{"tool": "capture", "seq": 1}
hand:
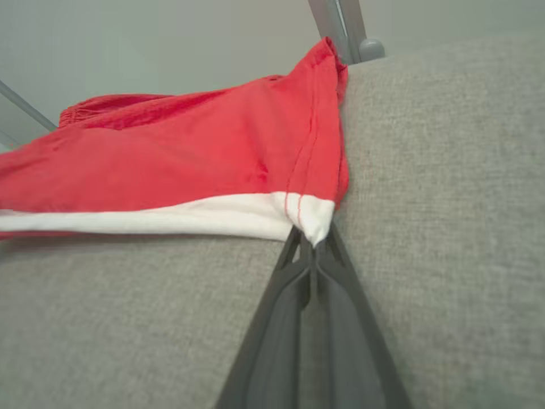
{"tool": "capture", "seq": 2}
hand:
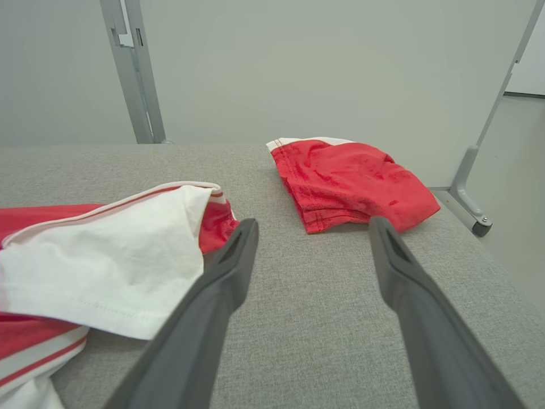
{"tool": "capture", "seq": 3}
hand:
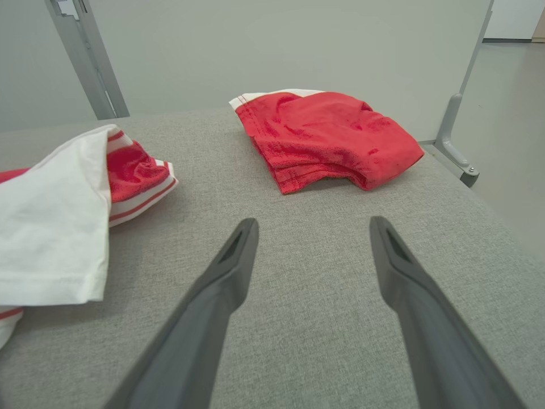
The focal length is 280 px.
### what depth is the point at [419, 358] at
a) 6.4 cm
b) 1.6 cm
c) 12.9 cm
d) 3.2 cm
a) 6.4 cm

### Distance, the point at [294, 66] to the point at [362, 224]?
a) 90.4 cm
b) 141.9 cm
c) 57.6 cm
c) 57.6 cm

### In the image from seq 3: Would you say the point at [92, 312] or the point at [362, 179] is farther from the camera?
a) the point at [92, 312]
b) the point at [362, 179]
b) the point at [362, 179]

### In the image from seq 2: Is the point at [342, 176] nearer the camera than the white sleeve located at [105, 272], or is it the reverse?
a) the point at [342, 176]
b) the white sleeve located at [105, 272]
b) the white sleeve located at [105, 272]

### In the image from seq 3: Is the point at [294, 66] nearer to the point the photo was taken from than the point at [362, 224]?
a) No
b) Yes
a) No

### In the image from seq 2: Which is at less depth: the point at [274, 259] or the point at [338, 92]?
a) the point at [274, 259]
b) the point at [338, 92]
a) the point at [274, 259]

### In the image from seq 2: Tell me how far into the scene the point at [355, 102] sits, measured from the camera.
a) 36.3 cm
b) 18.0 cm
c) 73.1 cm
c) 73.1 cm

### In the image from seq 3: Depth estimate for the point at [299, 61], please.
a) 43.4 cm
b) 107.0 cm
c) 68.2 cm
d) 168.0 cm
c) 68.2 cm

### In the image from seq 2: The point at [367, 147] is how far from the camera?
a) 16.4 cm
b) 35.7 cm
b) 35.7 cm

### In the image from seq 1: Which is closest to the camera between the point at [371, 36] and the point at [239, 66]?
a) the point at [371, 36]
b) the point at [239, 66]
a) the point at [371, 36]

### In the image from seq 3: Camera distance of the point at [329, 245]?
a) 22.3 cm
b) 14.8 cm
a) 22.3 cm

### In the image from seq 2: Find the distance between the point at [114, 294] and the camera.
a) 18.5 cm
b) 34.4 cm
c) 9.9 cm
a) 18.5 cm

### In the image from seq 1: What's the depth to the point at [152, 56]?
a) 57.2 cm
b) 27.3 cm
a) 57.2 cm

